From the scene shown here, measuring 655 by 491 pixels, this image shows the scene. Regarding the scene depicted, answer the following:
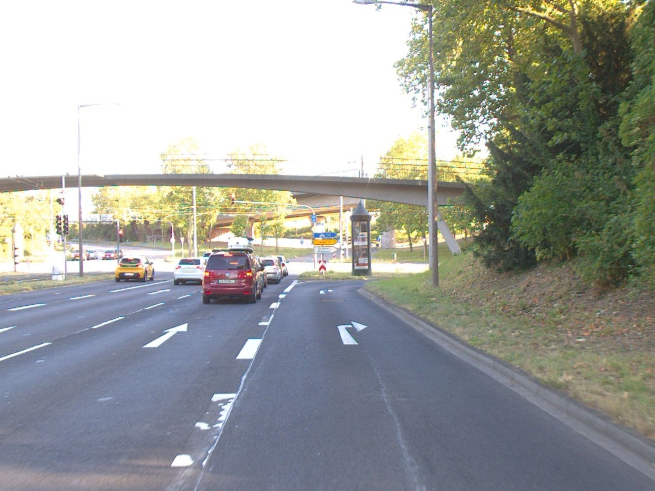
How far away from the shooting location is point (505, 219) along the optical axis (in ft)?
79.1

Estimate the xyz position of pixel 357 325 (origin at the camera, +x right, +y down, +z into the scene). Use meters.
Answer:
(0.67, 1.68, 17.50)

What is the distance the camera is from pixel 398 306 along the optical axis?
22.2 m

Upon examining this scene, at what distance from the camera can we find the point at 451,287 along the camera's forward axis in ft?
86.8

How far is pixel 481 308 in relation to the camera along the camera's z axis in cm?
1841

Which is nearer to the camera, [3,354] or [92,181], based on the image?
[3,354]

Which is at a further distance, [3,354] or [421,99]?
[421,99]

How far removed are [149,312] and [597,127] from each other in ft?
42.4

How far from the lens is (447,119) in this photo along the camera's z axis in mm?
32666

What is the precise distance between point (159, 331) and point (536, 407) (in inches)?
420

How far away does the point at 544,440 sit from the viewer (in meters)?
6.56

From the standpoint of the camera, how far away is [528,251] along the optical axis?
23.6 meters

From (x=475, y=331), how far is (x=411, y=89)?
33967mm

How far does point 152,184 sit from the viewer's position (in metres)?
54.9

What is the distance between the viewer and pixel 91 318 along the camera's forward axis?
67.6ft

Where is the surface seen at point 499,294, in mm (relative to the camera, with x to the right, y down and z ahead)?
(4540, 1247, 20801)

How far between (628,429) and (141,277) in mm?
42909

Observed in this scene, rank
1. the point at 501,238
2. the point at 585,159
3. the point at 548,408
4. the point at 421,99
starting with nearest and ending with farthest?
the point at 548,408 < the point at 585,159 < the point at 501,238 < the point at 421,99

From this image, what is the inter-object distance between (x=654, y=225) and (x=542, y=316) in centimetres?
387

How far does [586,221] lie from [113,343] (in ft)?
34.4

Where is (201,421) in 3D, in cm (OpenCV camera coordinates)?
(-118, 158, 757)

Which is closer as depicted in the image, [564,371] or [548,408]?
[548,408]

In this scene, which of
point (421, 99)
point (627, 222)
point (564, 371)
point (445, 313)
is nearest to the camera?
point (564, 371)
